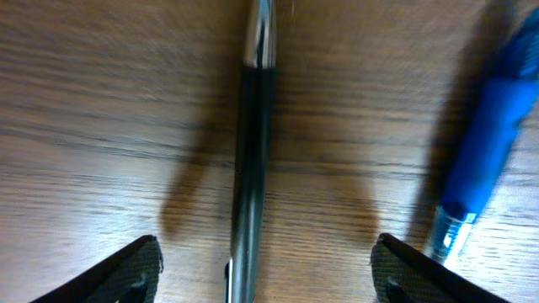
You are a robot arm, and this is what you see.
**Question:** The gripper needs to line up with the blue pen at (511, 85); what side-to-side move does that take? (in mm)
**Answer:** 61 mm to the right

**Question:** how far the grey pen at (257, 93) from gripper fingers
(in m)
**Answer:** Approx. 0.054 m

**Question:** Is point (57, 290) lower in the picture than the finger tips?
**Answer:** Yes

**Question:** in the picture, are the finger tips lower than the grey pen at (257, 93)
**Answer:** Yes

